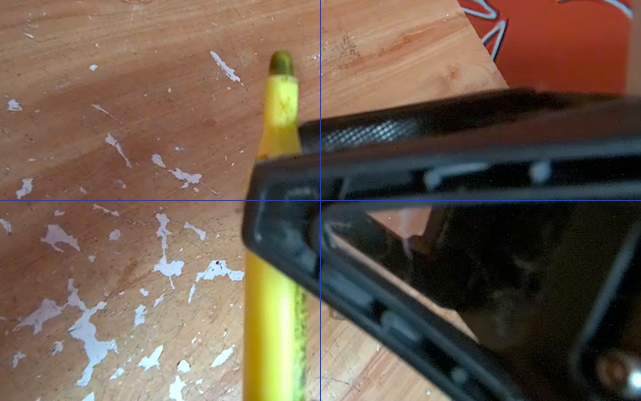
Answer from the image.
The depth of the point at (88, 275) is 7.4 inches.
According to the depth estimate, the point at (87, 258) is 7.5 inches from the camera.
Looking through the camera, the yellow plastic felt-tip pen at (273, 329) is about 3.3 inches away.
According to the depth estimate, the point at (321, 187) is 2.9 inches from the camera.
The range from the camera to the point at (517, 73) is 23.8 inches.
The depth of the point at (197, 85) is 10.3 inches.
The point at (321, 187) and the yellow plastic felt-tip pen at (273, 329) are 1.3 inches apart.
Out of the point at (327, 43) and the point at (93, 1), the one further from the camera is the point at (327, 43).
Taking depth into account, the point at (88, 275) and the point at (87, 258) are 0.3 inches apart.
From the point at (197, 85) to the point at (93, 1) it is 3.2 inches.
